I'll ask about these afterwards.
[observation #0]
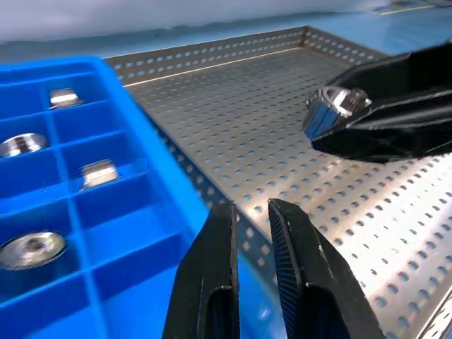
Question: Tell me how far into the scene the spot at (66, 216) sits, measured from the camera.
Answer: 17.7 cm

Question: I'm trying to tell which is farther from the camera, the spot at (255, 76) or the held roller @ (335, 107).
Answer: The spot at (255, 76)

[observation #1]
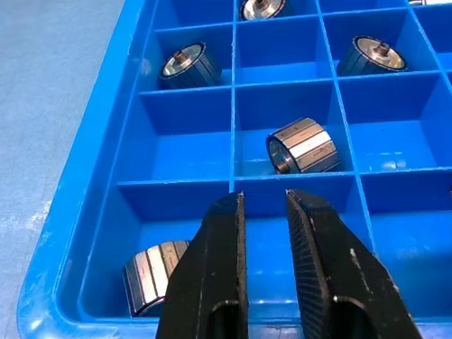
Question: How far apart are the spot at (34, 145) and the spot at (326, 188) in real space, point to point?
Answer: 25.8 cm

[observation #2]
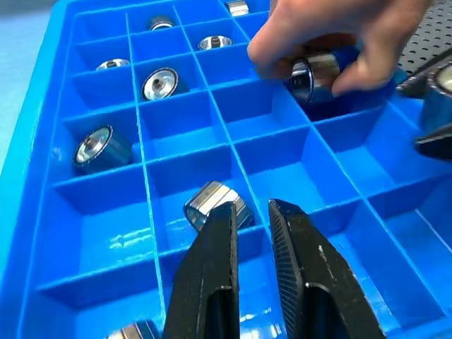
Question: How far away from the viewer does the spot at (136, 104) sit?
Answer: 19.0 cm

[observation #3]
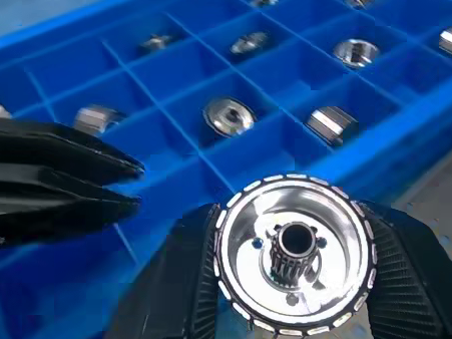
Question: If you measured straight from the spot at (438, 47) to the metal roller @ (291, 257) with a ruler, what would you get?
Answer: 25.5 cm

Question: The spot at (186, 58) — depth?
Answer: 27.8 cm

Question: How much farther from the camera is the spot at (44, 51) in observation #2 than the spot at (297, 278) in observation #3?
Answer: 12.2 cm

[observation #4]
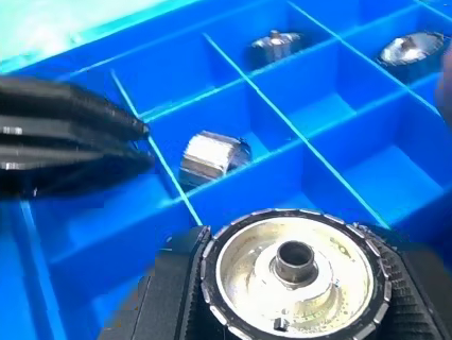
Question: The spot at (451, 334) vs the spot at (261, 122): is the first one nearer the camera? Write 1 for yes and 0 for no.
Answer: 1

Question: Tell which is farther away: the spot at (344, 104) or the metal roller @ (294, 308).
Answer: The spot at (344, 104)

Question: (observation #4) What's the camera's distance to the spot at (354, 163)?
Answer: 19.5 cm

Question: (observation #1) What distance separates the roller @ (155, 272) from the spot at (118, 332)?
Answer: 3.3 cm

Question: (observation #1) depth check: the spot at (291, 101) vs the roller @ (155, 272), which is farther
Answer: The spot at (291, 101)

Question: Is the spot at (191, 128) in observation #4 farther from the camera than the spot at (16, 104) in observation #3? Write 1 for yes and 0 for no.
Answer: 0

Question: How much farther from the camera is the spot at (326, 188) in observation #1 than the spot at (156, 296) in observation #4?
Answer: 7.8 cm

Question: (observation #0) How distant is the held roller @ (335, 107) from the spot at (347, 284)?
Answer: 7.9 cm

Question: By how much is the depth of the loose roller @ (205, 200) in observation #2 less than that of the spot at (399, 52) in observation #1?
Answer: 5.0 cm

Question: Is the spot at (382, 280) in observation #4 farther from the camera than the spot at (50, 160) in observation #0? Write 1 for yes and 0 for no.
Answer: 0

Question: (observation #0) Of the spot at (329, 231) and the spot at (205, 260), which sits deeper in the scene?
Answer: The spot at (329, 231)

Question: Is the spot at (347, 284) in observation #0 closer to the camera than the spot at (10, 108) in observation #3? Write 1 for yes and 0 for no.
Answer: 1

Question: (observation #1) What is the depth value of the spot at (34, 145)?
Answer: 30.3 cm

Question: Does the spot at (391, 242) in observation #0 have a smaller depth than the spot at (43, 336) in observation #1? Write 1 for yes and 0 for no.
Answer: 0

